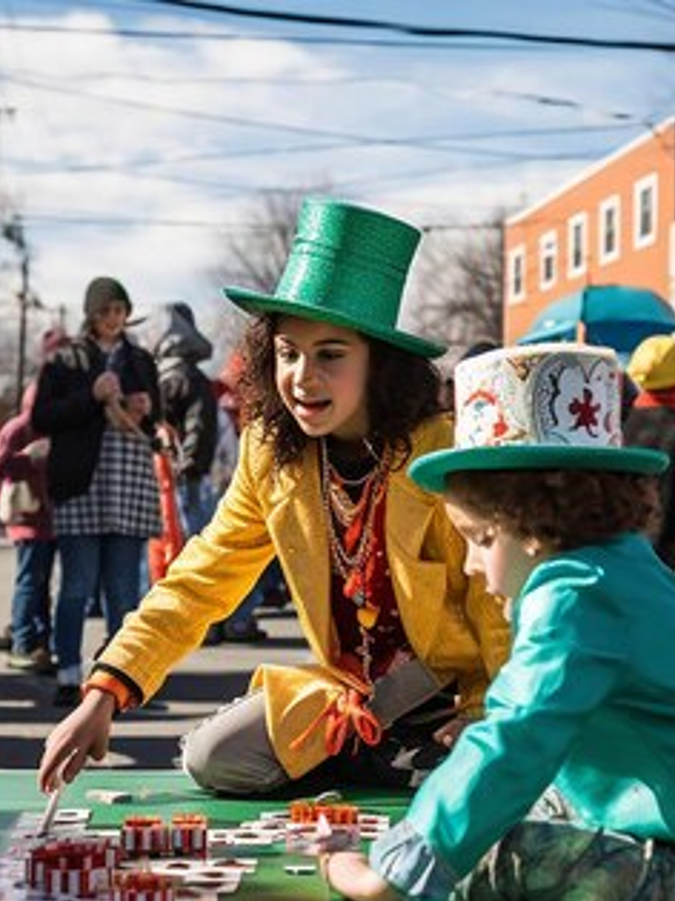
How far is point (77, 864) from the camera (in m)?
2.80
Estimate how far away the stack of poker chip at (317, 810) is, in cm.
340.2
